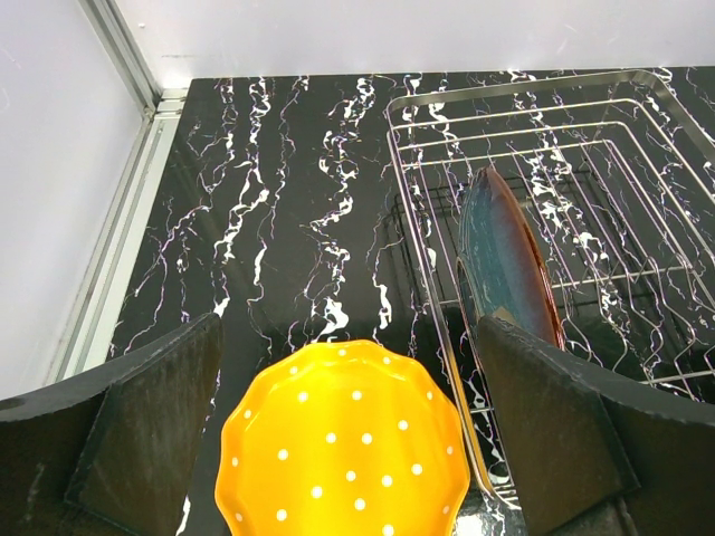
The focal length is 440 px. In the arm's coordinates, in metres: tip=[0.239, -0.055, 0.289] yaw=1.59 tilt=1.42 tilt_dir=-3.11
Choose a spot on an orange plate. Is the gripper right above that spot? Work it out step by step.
Orange plate: pixel (341, 441)
Going straight down, the gripper lands at: (364, 451)
Error right in the picture ≈ -0.019 m
Error up in the picture ≈ 0.008 m
Picture right, in the arm's axes = (cos(yaw), sin(yaw)) = (cos(1.59), sin(1.59)) = (-0.019, 1.000)
Picture up, in the arm's axes = (-sin(yaw), cos(yaw)) = (-1.000, -0.019)
Move = error right × picture right + error up × picture up = -0.019 × (-0.019, 1.000) + 0.008 × (-1.000, -0.019) = (-0.008, -0.019) m
New position = tip + move = (0.239, -0.055) + (-0.008, -0.019) = (0.231, -0.074) m
Distance to move = √((-0.008)² + (-0.019)²) = 0.021 m
Lined up (within 0.02 m)? 0.021 ≥ 0.02, so no
